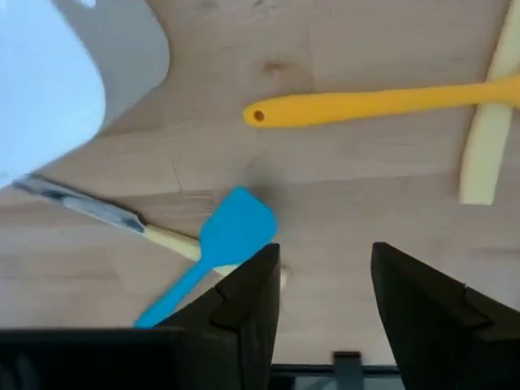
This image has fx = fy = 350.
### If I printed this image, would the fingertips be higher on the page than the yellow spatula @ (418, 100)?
No.

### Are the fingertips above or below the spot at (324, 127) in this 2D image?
The fingertips appear below the spot at (324, 127) in the 2D image.

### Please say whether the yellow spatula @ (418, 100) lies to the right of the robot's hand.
Yes.

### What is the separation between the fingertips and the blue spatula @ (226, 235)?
12.6 centimeters, roughly.

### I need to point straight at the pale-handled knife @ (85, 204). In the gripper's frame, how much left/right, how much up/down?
Go 15.7 centimeters left and 3.5 centimeters down.

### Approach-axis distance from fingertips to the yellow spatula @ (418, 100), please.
9.2 centimeters or so.

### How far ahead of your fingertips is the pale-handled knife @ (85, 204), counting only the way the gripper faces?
Close to 13.4 centimeters.

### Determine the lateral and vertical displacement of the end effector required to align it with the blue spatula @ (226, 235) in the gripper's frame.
Move 5.1 centimeters left and 4.5 centimeters down.

